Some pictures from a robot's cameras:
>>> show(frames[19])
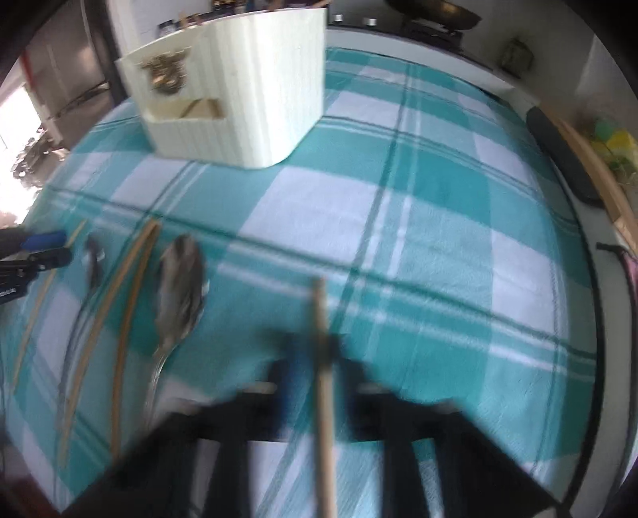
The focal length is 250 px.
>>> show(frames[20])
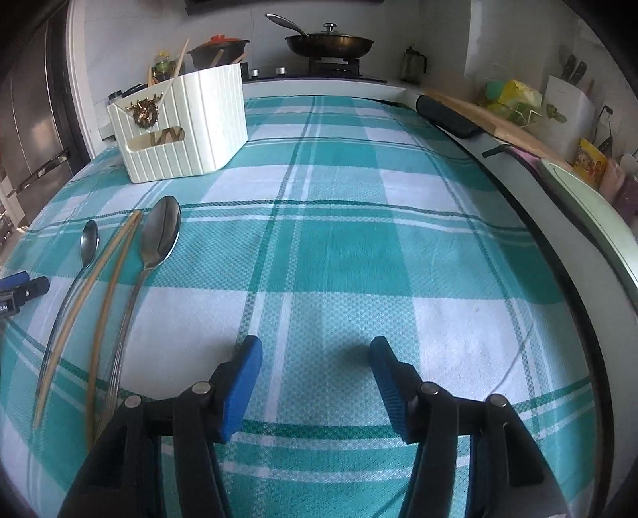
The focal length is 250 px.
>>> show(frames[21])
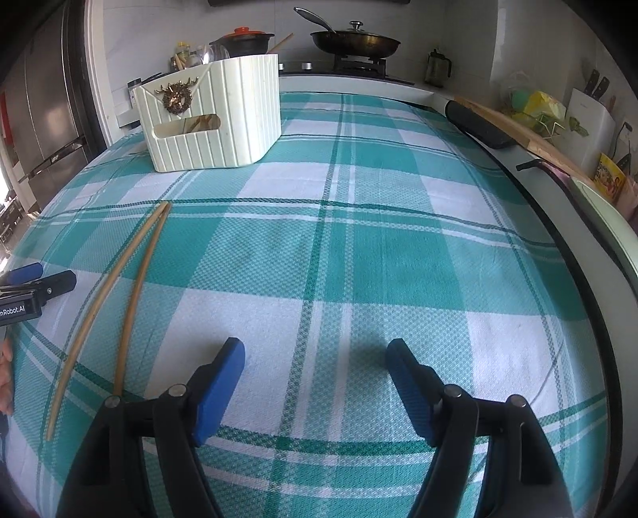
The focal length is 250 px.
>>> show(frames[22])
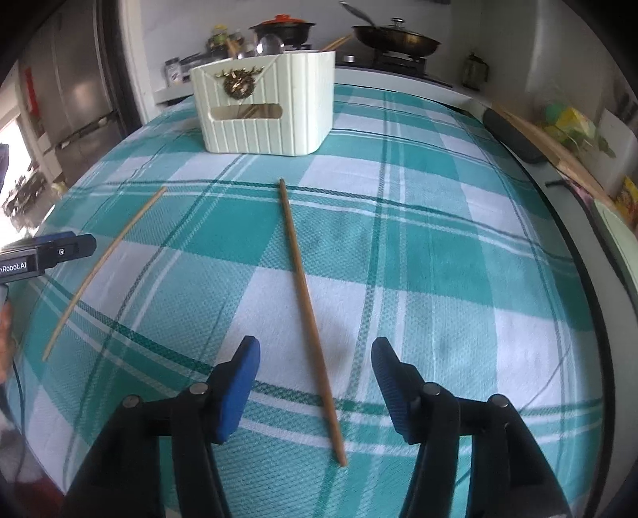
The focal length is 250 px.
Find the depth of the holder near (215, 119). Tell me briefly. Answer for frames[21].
About 200 mm from the camera.
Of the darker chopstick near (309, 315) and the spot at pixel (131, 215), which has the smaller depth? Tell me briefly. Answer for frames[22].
Going with the darker chopstick near (309, 315).
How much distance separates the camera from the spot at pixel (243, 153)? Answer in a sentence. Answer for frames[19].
The depth is 168 mm.
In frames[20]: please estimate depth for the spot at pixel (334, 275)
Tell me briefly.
Looks like 156 mm.
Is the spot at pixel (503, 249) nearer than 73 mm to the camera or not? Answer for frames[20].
No.
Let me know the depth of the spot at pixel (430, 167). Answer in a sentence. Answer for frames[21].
The camera is 255 mm from the spot at pixel (430, 167).
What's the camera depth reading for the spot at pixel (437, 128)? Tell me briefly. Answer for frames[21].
Roughly 381 mm.
